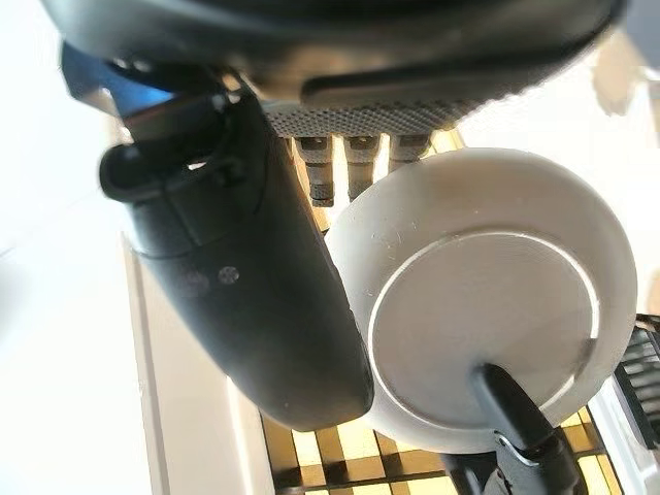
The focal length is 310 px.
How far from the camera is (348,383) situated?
8.7 centimetres

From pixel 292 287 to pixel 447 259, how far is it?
0.093 meters

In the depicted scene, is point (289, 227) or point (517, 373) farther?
point (517, 373)

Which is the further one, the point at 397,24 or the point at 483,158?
the point at 483,158

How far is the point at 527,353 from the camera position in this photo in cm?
15.2

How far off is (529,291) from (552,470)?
0.077m

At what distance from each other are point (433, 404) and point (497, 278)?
70mm

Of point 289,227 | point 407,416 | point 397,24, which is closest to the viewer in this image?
point 397,24

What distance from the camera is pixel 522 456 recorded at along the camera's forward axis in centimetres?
13.9

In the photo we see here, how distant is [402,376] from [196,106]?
144mm

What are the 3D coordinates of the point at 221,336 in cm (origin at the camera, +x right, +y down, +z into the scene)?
(-2.3, 1.7, 6.7)

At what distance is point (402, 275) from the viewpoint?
13.9 centimetres

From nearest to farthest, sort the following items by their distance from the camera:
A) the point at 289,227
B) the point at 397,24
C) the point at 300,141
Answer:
the point at 397,24 → the point at 289,227 → the point at 300,141

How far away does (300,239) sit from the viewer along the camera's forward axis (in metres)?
0.065

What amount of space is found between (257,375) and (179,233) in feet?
0.136

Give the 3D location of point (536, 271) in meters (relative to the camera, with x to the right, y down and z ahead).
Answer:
(0.093, 0.006, 0.141)

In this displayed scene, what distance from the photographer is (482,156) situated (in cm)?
14.0

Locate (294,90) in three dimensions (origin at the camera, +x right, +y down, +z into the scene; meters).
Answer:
(-0.006, -0.027, 0.052)

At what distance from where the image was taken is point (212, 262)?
5.6 centimetres

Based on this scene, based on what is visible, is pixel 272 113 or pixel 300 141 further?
pixel 300 141

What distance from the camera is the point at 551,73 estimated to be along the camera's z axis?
51 mm

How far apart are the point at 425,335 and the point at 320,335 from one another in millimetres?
88

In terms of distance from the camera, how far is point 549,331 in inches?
5.86
